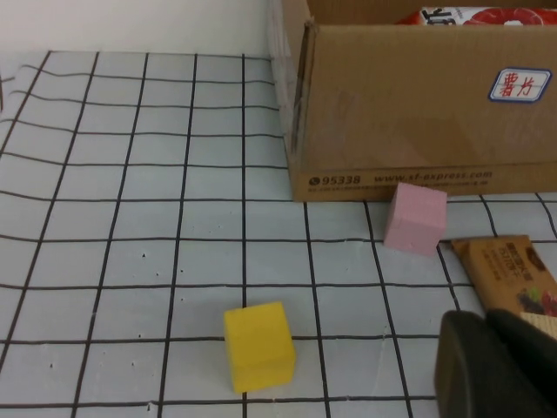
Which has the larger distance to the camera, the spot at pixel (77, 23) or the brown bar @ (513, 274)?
Farther: the spot at pixel (77, 23)
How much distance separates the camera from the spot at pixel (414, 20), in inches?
It's roughly 16.9 in from the lens.
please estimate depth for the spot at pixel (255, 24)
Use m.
Depth: 0.568 m.
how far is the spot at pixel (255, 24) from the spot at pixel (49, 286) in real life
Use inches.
They're about 13.8 in apart.
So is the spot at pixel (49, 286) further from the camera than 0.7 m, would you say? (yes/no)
No.
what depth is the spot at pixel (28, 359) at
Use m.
That's 0.337 m.
